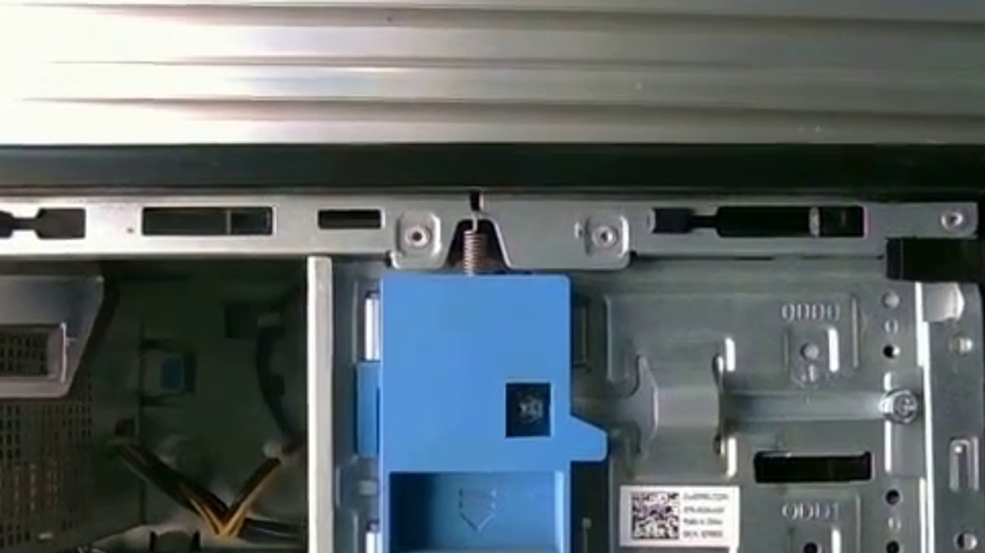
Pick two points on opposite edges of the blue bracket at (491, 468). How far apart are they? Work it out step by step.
Actual size ≈ 4.5 cm
Opposite edges: (381, 479), (603, 457)
Apparent size = √((603 − 381)² + (479 − 457)²) = 223 px
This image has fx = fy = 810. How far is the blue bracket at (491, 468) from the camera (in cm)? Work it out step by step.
Distance = focal length × actual size / apparent size = 810 × 4.5 / 223 = 16.3 cm
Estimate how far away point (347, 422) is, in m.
0.17
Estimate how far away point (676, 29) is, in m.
0.34
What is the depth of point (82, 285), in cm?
17.6
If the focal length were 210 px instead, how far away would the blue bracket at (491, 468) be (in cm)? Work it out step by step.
Distance = focal length × actual size / apparent size = 210 × 4.5 / 223 = 4.2 cm
